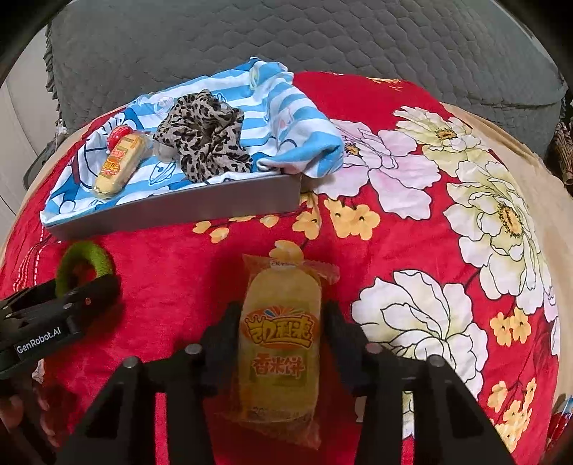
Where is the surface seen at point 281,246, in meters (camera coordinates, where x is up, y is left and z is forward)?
(0.002, 0.002, 0.144)

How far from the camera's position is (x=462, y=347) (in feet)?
0.314

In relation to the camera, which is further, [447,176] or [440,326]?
[447,176]

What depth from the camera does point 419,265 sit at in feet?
0.415

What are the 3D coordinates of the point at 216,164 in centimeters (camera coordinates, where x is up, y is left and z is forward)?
(6.5, 5.2, 15.3)

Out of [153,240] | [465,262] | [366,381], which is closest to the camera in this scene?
[366,381]

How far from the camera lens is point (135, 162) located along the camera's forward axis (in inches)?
7.76

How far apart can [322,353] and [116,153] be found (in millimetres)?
281

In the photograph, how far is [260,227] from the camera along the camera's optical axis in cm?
15.8

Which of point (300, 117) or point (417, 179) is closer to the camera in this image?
point (300, 117)

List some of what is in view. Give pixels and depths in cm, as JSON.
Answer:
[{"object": "yellow rice-cracker packet", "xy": [279, 343], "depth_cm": 9.3}, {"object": "red floral blanket", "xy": [412, 229], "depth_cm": 14.0}]

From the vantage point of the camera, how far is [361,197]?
0.152 meters

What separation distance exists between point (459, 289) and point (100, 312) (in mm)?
266

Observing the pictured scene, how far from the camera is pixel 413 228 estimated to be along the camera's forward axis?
0.460 feet

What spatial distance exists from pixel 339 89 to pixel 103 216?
1.213 ft

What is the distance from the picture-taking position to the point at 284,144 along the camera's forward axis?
0.145 m

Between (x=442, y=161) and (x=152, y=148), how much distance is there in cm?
33.9

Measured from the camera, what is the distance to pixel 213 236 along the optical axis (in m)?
0.157
